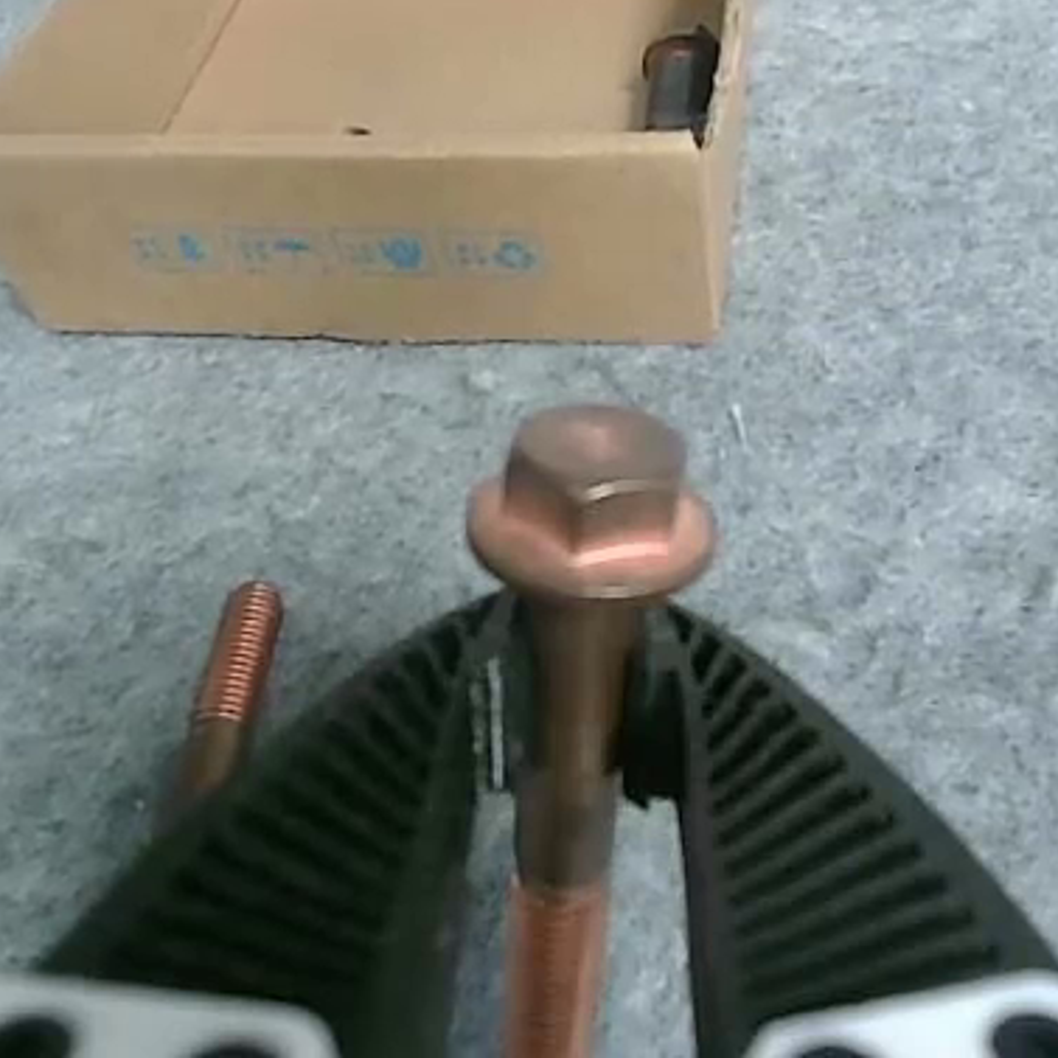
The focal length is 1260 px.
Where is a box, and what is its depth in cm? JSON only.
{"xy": [326, 96], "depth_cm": 32.9}
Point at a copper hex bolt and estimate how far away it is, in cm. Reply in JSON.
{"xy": [596, 526], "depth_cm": 10.9}
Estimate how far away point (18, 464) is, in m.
0.258
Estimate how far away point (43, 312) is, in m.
0.276
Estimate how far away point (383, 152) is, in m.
0.230
